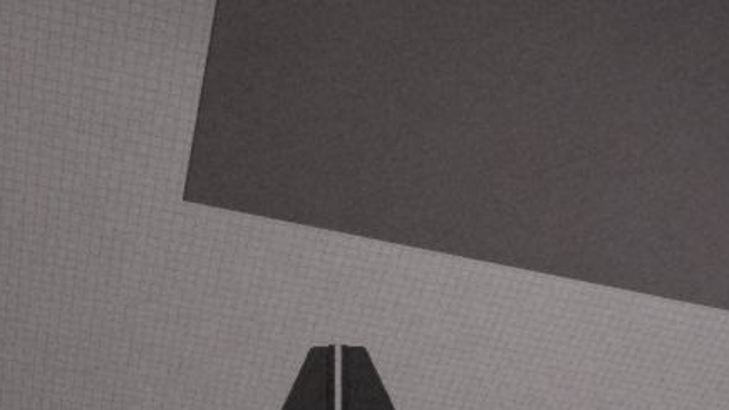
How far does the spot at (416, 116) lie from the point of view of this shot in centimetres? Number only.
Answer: 46.4
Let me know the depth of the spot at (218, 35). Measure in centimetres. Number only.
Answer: 43.4
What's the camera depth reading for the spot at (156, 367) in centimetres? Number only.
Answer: 132.2
